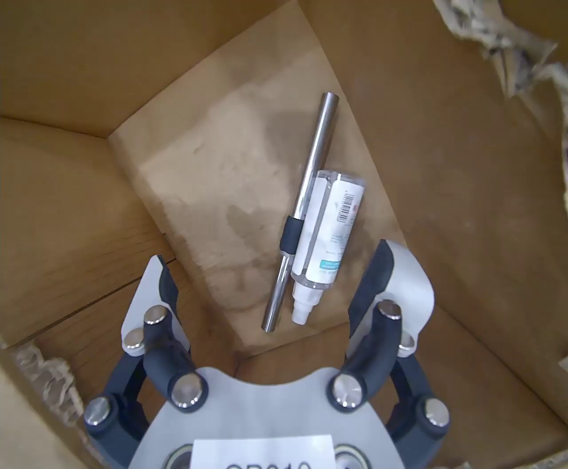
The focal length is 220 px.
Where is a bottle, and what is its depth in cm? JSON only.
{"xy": [338, 192], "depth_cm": 16.1}
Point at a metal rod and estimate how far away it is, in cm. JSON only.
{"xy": [324, 127], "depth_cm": 17.6}
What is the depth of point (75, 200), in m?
0.161
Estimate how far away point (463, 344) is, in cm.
13.8
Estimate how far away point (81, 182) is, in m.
0.172
